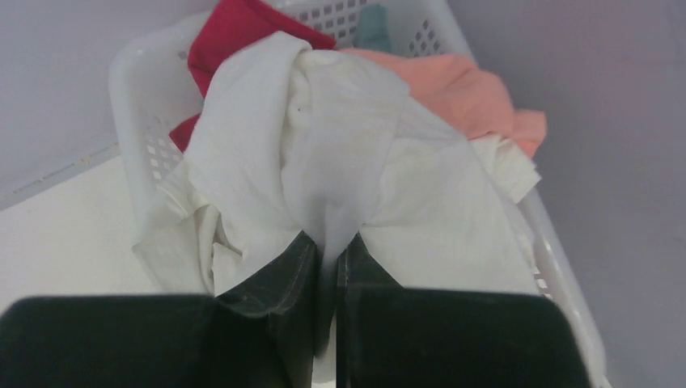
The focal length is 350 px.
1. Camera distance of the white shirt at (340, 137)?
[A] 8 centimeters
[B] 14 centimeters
B
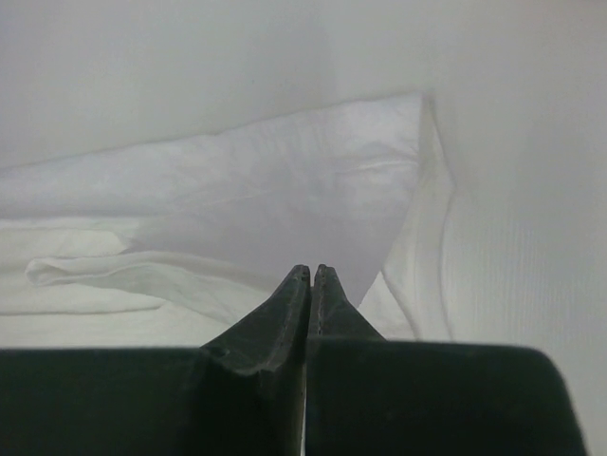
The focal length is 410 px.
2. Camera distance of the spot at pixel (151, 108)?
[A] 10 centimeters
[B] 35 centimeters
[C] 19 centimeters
B
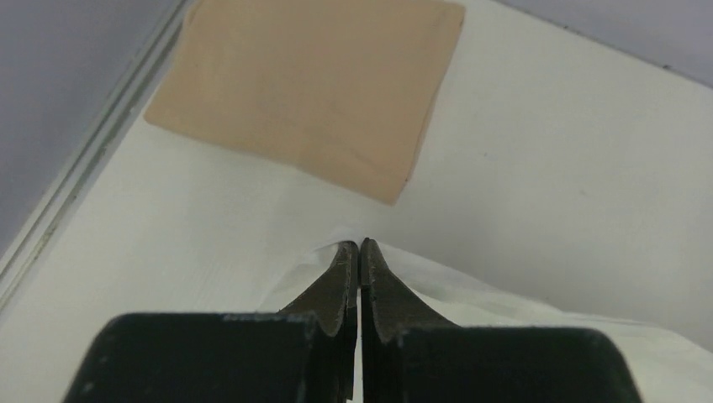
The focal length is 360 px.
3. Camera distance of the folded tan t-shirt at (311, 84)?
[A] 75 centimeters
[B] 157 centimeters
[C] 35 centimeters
C
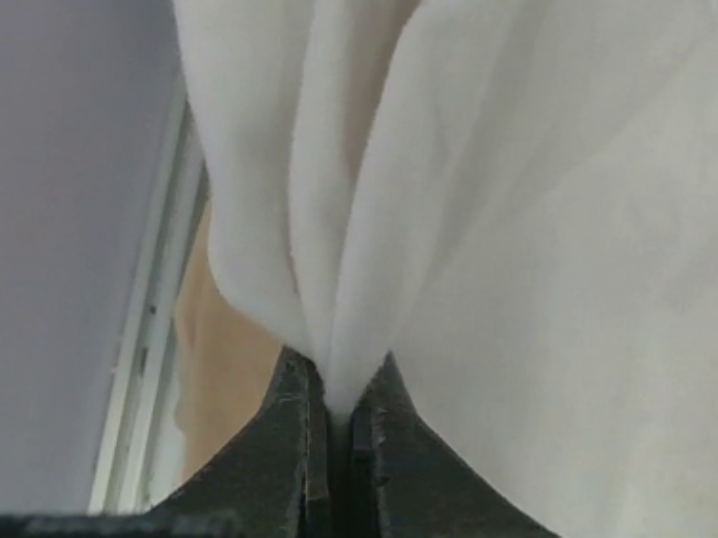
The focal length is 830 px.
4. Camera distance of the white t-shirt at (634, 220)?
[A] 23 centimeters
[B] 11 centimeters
A
